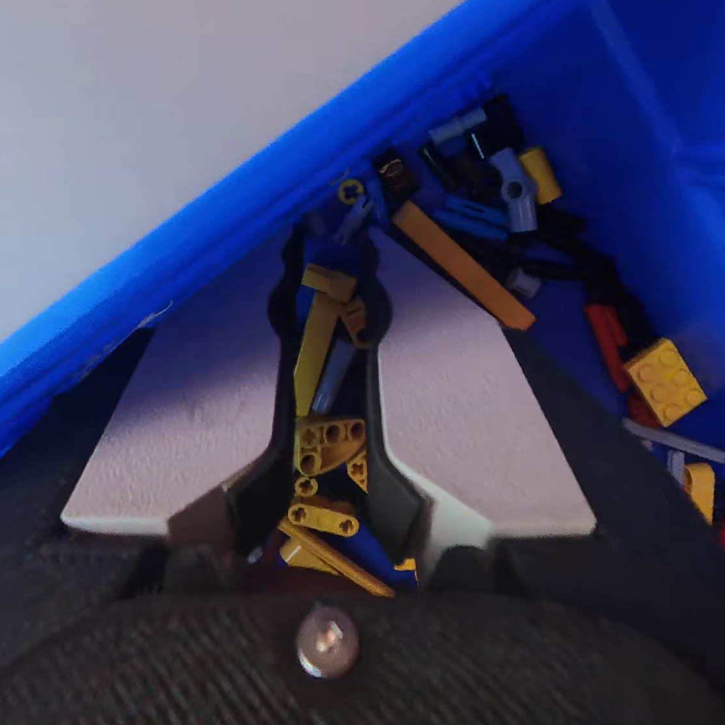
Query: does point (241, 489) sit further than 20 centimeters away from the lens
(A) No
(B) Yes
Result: A
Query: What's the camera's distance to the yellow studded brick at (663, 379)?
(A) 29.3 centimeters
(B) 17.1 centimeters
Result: B
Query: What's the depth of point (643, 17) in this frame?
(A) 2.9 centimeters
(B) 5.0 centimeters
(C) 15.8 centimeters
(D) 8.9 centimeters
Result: D
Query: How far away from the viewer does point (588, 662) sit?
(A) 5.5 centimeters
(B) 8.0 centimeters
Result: A
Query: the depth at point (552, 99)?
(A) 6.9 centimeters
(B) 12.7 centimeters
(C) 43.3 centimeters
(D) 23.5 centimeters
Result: B
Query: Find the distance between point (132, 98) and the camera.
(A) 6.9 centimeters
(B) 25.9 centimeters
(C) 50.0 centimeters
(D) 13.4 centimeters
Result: D
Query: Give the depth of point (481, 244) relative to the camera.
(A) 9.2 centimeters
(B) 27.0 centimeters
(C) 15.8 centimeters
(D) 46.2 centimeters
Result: C
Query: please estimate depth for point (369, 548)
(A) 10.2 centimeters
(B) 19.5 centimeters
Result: B
